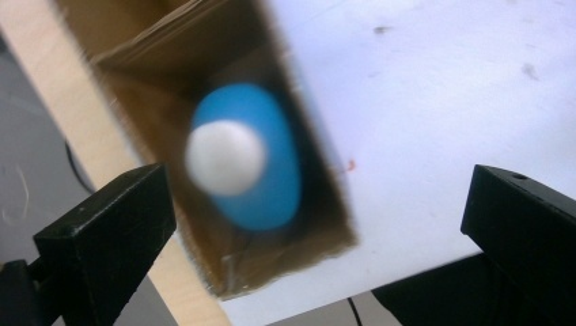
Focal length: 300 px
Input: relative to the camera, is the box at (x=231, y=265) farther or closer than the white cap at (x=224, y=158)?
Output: Farther.
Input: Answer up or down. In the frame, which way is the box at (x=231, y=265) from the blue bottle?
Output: Down.
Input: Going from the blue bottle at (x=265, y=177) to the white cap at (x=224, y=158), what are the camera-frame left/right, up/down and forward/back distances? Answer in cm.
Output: Left by 1.6cm, up by 0.9cm, back by 1.5cm.
